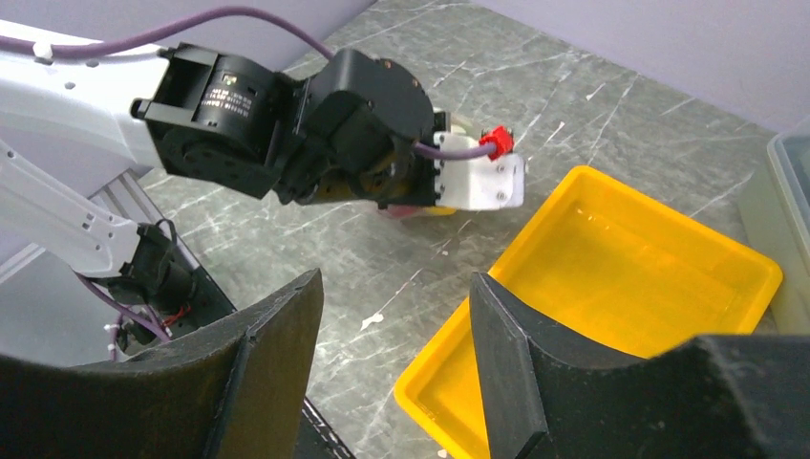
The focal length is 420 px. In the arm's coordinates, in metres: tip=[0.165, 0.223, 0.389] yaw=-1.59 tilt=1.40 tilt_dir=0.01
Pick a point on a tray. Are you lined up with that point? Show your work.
Tray: pixel (534, 225)
Where the gripper would land if it went straight down: (465, 410)
Gap right in the picture ≈ 0.100 m
Gap up in the picture ≈ 0.199 m
Picture right, in the arm's axes = (cos(yaw), sin(yaw)) = (cos(-1.59), sin(-1.59)) = (-0.019, -1.000)
Picture up, in the arm's axes = (-sin(yaw), cos(yaw)) = (1.000, -0.019)
Move = gap right × picture right + gap up × picture up = 0.100 × (-0.019, -1.000) + 0.199 × (1.000, -0.019) = (0.197, -0.104) m
Goal = tip + move = (0.165, 0.223) + (0.197, -0.104) = (0.362, 0.119) m
Length of the move = √(0.197² + (-0.104)²) = 0.223 m
Lined up (within 0.02 m)? 0.223 ≥ 0.02, so no
